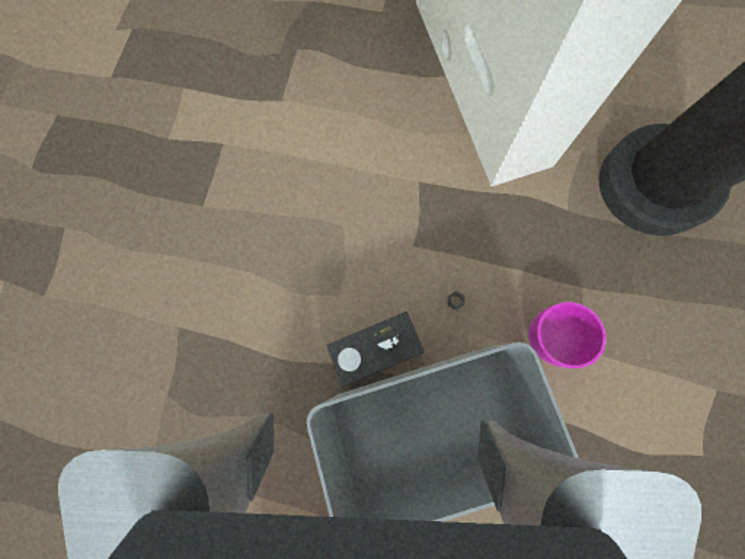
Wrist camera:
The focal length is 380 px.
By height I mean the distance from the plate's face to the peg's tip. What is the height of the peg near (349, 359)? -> 0.6 centimeters
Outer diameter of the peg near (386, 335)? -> 1.7 centimeters
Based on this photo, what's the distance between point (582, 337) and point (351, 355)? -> 17.8 centimeters
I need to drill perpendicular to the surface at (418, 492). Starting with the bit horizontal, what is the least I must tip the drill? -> 0°
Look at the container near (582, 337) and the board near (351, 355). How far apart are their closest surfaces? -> 8.0 centimeters
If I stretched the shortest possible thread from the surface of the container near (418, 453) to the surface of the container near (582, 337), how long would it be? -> 1.9 centimeters
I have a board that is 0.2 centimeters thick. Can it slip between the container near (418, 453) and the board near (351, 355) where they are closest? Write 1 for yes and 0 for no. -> 1
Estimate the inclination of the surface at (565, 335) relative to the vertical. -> 90°
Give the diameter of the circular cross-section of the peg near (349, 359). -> 1.7 centimeters
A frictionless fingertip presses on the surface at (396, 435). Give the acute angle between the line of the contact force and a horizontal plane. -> 90°
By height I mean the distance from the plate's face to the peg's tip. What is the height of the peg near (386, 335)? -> 3.2 centimeters
